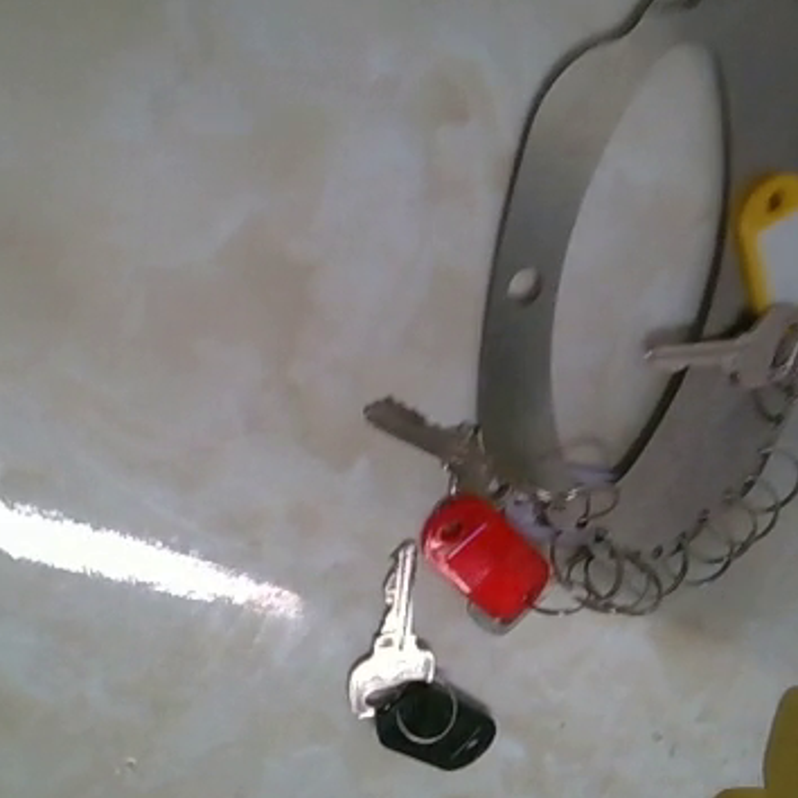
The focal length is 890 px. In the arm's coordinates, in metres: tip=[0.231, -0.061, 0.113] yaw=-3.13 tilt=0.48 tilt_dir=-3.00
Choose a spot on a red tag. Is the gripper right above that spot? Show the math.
Red tag: at (474, 548)
Where the gripper would land: (102, 394)
Error right in the image ≈ 0.090 m
Error up in the image ≈ -0.058 m
Image right, in the arm's axes = (cos(yaw), sin(yaw)) = (cos(-3.13), sin(-3.13)) = (-1.000, -0.012)
Image up, in the arm's axes = (-sin(yaw), cos(yaw)) = (0.012, -1.000)
Move = error right · image right + error up · image up = 0.090 · (-1.000, -0.012) + (-0.058) · (0.012, -1.000) = (-0.091, 0.057) m
New position = tip + move = (0.231, -0.061) + (-0.091, 0.057) = (0.140, -0.004) m
Distance to move = √((-0.091)² + 0.057²) = 0.107 m
Lined up (within 0.02 m)? 0.107 ≥ 0.02, so no
